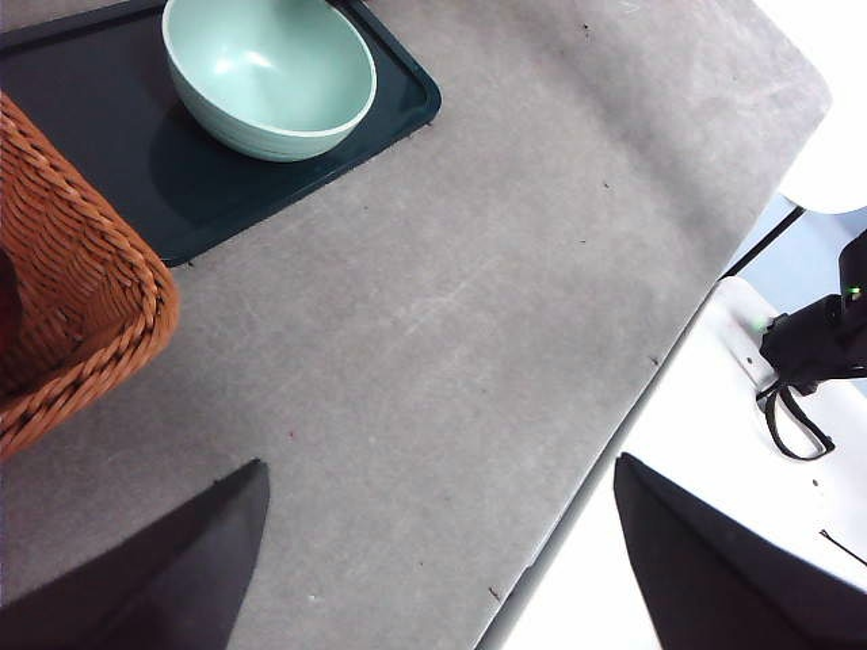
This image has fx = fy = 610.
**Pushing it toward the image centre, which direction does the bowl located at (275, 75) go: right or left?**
right

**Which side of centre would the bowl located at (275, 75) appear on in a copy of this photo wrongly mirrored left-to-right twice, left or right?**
left

